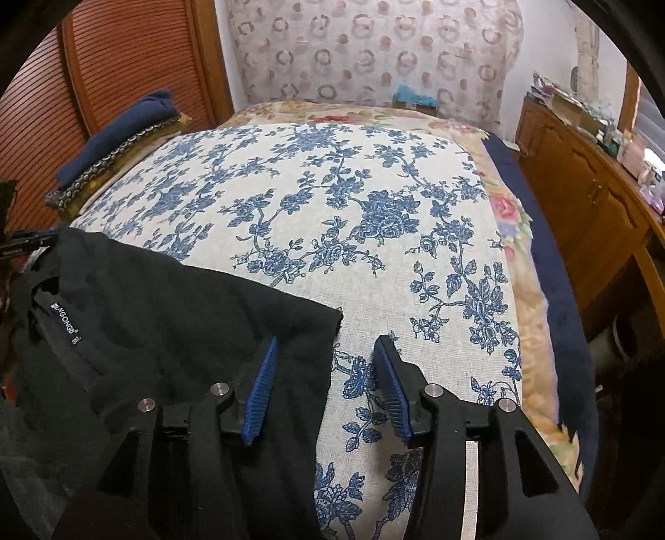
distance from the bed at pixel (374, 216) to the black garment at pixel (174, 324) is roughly one hundred fifty-five millimetres
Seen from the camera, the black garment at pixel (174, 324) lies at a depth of one hundred twenty-four millimetres.
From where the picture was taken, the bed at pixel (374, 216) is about one hundred eighty-eight millimetres away.
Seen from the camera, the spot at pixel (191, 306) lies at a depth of one hundred thirty-one millimetres.
